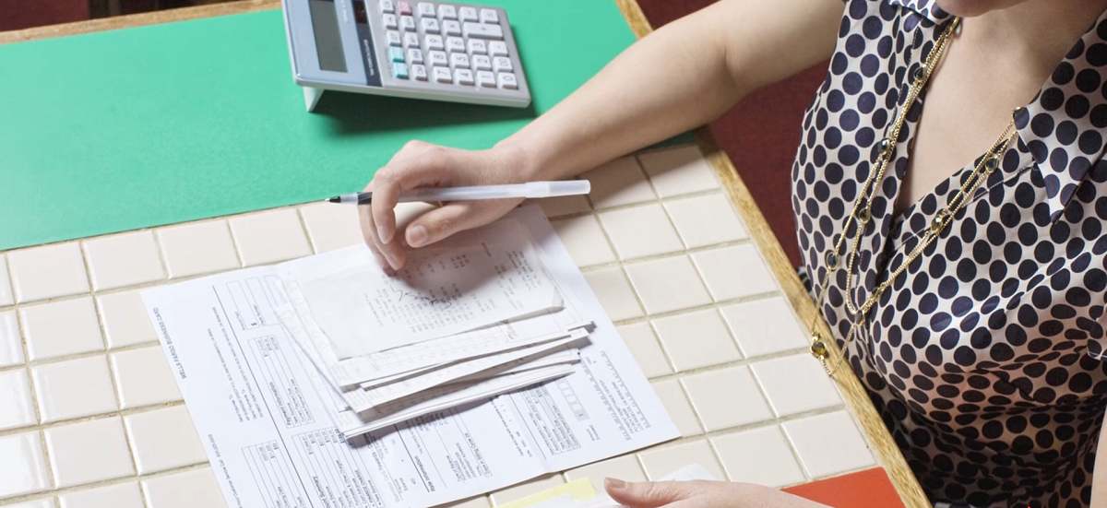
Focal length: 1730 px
Query: What is the longest measurement of the pen near x=478, y=192?
(1) 8.3cm
(2) 15.3cm
(3) 4.5cm
(4) 28.2cm
Result: 2
Query: how far is the stack of receipt near x=432, y=324 from the pen near x=478, y=192 in real life
(1) 9.0cm
(2) 16.2cm
Result: 1
